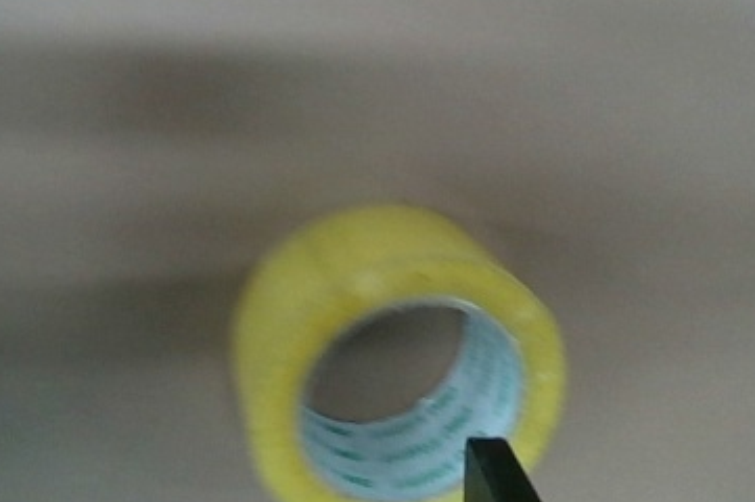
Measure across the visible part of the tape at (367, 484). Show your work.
Physical size ≈ 10.4 cm
Edge pixels: (258, 474), (507, 273)
Size in pixels = √((507 - 258)² + (474 - 273)²) = 320 px
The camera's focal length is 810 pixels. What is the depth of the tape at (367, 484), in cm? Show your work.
Distance = focal length · physical size / size in pixels = 810 · 10.4 / 320 = 26.3 cm
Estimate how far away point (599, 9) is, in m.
0.294
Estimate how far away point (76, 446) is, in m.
0.300
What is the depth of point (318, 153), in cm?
28.8
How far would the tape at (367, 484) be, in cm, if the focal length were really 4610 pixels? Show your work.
Distance = focal length · physical size / size in pixels = 4610 · 10.4 / 320 = 149.8 cm
